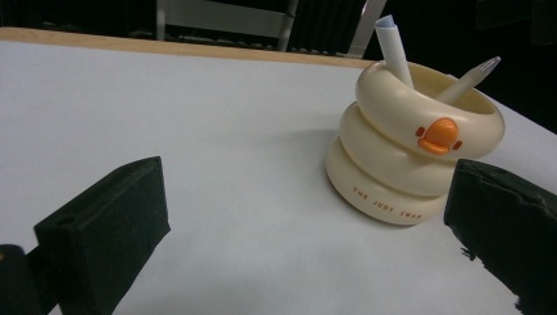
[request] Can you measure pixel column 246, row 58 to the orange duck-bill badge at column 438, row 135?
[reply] 14.5 inches or so.
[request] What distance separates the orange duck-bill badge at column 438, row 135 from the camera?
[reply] 6.4 inches or so.
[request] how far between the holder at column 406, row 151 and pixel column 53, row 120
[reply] That's roughly 10.2 inches.
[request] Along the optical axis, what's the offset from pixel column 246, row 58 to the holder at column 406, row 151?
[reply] Roughly -11.2 inches.
